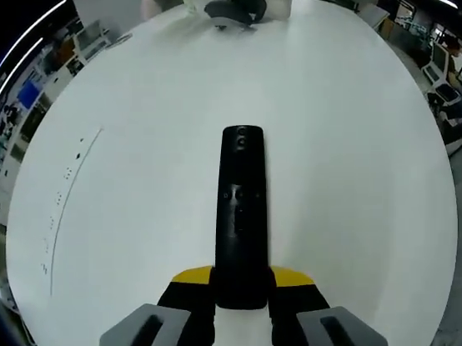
**Which object has the greater depth, the round white worktop @ column 344, row 132 or the long black plastic remote control @ column 242, row 208?**
The round white worktop.

**Measure the width of the long black plastic remote control @ column 242, row 208 from the image. A rough figure will do.**
0.04 m.

